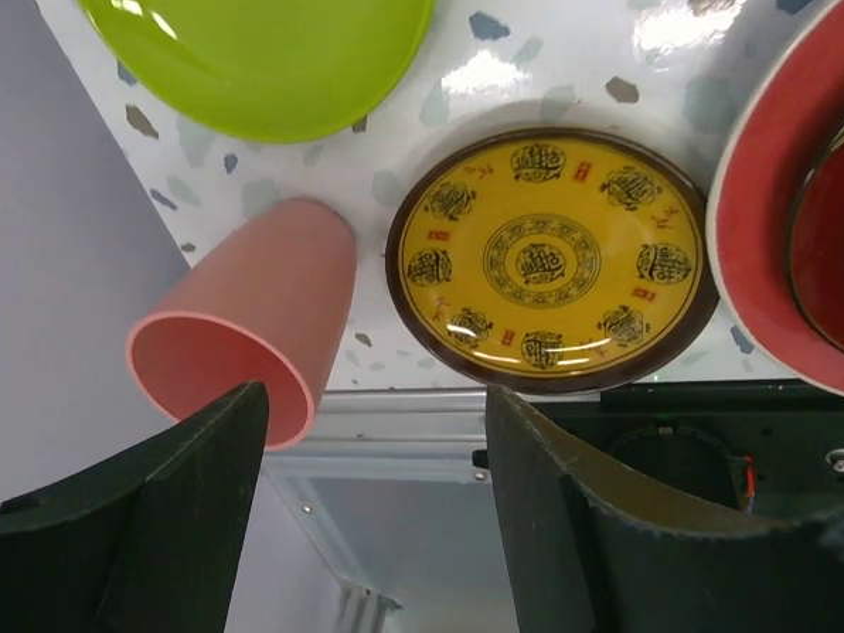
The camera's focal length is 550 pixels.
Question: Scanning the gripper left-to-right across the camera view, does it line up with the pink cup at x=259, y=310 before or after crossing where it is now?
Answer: before

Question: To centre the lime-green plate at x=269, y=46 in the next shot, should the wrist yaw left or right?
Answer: left

